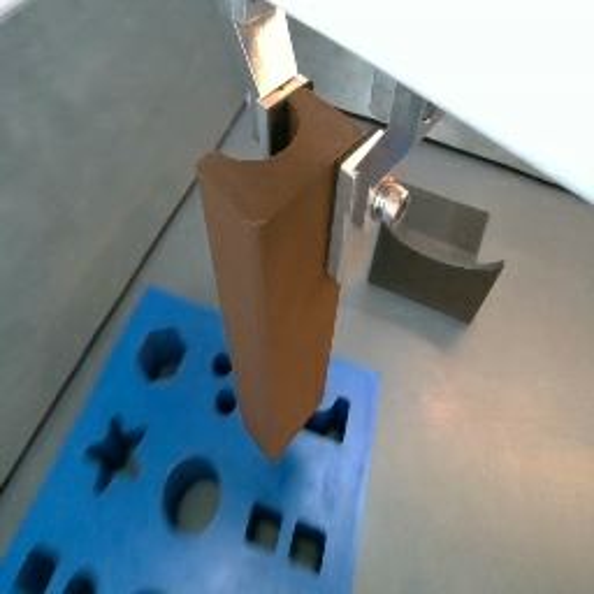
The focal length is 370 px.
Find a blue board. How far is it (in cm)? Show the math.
Pixel: (161, 423)
Endpoints: (68, 440), (365, 482)
Span in pixels = √((365 − 68)² + (482 − 440)²) = 300 px
Real span ≈ 22.9 cm
Distance = focal length × real span / span in pixels = 370 × 22.9 / 300 = 28.2 cm
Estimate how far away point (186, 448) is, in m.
0.280
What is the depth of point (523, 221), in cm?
47.6
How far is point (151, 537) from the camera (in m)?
0.251
